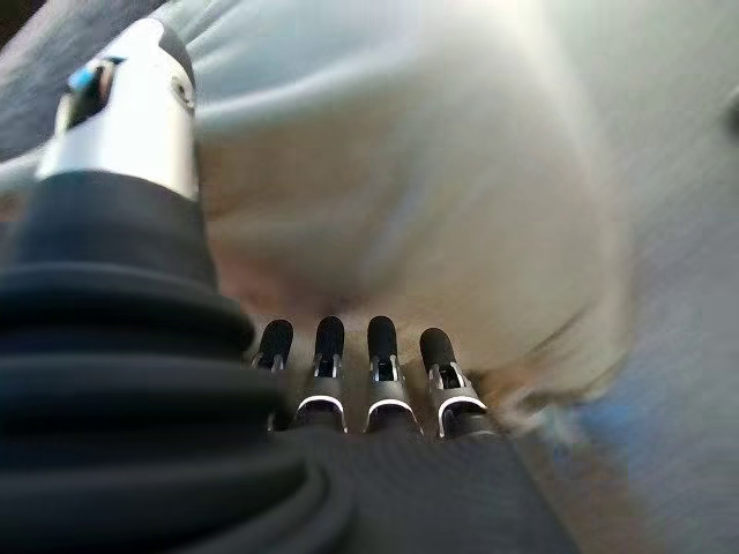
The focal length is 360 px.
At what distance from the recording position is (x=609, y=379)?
0.932ft

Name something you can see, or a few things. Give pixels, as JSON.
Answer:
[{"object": "cushion", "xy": [405, 184]}]

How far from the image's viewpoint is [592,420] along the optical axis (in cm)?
28.0

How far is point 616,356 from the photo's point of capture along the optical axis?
0.281 metres

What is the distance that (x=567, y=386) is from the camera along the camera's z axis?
293 millimetres

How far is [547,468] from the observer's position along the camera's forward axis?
28.6 cm
